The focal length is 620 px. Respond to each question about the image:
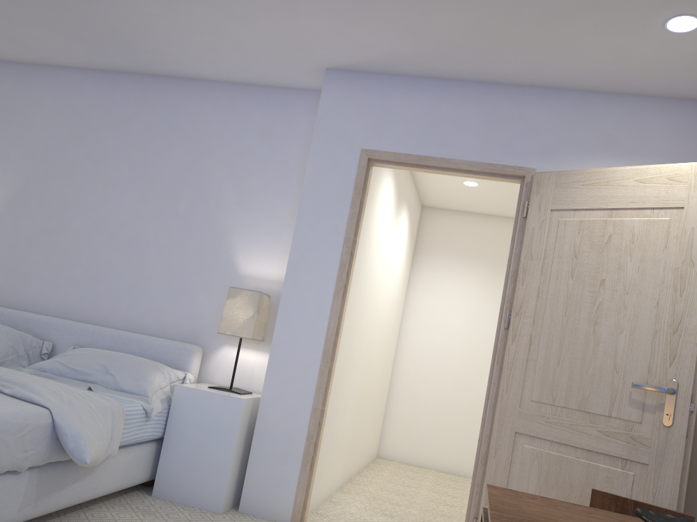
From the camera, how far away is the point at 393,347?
5759mm

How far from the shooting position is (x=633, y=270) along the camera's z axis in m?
2.74

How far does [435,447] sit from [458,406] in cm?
44

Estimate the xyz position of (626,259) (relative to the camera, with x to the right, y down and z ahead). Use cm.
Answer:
(125, 0, 277)

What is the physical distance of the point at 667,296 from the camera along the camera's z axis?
262 cm

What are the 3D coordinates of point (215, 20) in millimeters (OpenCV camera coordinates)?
(-689, -1246, 3278)

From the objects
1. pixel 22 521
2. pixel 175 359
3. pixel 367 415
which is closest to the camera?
pixel 22 521

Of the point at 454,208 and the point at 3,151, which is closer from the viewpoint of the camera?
the point at 3,151

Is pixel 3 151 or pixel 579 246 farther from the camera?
pixel 3 151

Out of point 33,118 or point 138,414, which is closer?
point 138,414

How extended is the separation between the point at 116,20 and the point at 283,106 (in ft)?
3.40

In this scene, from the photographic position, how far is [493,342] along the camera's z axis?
581 centimetres

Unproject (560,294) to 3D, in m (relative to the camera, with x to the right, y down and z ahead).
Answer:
(1.01, 0.16, 2.93)

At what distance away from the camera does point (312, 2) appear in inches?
116

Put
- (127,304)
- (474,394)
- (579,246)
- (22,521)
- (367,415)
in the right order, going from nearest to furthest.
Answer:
(22,521) < (579,246) < (127,304) < (367,415) < (474,394)

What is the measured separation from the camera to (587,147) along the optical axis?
10.5 feet

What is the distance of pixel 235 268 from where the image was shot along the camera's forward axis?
12.5 feet

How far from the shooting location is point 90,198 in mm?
4089

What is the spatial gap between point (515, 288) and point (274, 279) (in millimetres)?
1429

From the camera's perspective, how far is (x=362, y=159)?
3436 millimetres

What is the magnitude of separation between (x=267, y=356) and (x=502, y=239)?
3.14 m

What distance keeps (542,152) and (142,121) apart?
254 centimetres

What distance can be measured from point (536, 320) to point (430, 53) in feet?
4.74
